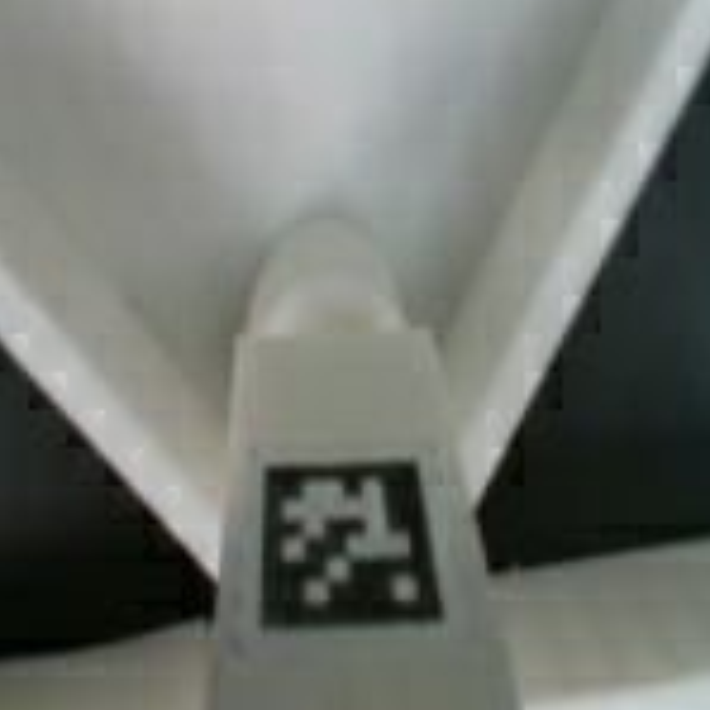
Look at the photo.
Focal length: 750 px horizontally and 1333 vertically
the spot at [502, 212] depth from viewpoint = 6.1 in.
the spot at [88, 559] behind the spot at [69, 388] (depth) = 1.4 in.
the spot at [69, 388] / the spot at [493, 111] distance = 3.3 in.
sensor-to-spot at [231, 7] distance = 5.6 in.
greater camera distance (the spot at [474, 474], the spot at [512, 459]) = The spot at [512, 459].
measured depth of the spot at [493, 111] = 5.9 in.
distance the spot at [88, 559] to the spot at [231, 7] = 2.9 in.
